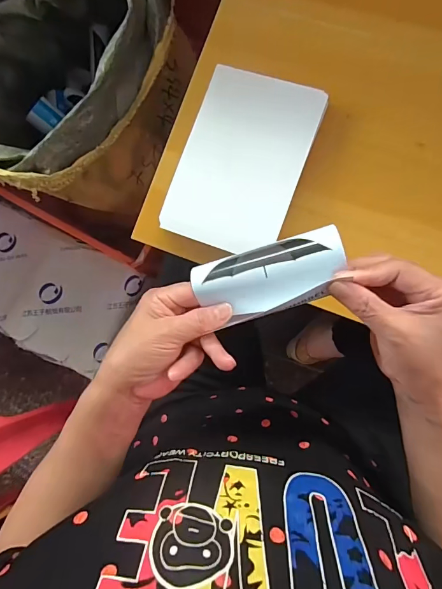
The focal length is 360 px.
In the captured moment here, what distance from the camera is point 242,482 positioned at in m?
0.272

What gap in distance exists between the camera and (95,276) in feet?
2.533

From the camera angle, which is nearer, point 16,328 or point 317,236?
point 317,236

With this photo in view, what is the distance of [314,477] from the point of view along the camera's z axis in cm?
28.0

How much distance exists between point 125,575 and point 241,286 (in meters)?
0.195

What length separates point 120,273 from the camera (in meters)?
0.791

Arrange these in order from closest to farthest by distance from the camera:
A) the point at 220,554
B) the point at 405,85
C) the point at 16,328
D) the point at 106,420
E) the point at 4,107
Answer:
the point at 220,554 → the point at 106,420 → the point at 405,85 → the point at 4,107 → the point at 16,328

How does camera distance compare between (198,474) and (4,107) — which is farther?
(4,107)

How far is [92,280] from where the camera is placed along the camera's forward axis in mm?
773

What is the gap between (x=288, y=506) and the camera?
0.839ft

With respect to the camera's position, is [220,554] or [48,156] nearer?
[220,554]

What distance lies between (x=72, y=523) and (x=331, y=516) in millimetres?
170

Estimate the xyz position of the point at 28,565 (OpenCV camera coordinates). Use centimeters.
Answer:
(-11.3, 15.8, 21.5)

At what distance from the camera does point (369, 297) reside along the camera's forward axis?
0.869ft

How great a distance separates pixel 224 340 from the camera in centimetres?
50.2

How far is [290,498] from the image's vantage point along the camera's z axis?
0.262 meters

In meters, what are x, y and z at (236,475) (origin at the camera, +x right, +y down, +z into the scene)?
(0.011, 0.133, 0.278)

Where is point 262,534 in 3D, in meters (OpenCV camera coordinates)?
(0.025, 0.148, 0.236)

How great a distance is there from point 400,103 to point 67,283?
671 millimetres

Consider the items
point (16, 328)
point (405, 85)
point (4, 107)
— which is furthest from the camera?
point (16, 328)

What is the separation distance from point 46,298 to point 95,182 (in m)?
0.288

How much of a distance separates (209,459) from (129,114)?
434mm

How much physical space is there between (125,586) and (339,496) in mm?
149
